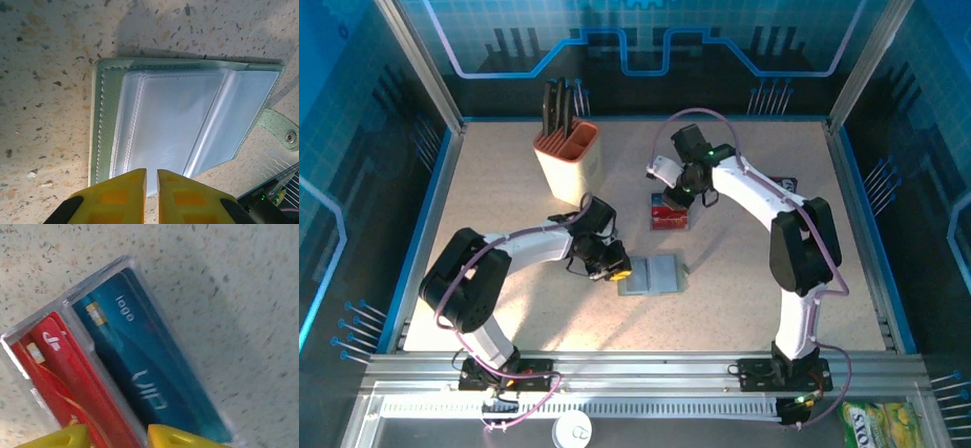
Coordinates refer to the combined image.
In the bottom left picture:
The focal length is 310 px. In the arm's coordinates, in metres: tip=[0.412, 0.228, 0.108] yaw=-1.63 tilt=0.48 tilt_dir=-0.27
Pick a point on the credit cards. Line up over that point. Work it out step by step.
Credit cards: pixel (121, 369)
Going straight down, the gripper lands at: (107, 404)
Error right in the image ~ 0.005 m
Error up in the image ~ 0.016 m
Image right, in the arm's axes = (cos(yaw), sin(yaw)) = (cos(-1.63), sin(-1.63)) = (-0.059, -0.998)
Image up, in the arm's axes = (-sin(yaw), cos(yaw)) = (0.998, -0.059)
Move = error right * image right + error up * image up = 0.005 * (-0.059, -0.998) + 0.016 * (0.998, -0.059) = (0.016, -0.006) m
Goal = tip + move = (0.412, 0.228) + (0.016, -0.006) = (0.428, 0.222) m
Distance to move = sqrt(0.016**2 + (-0.006)**2) = 0.017 m
Lined up to begin with (within 0.02 m)? 0.017 < 0.02, so yes
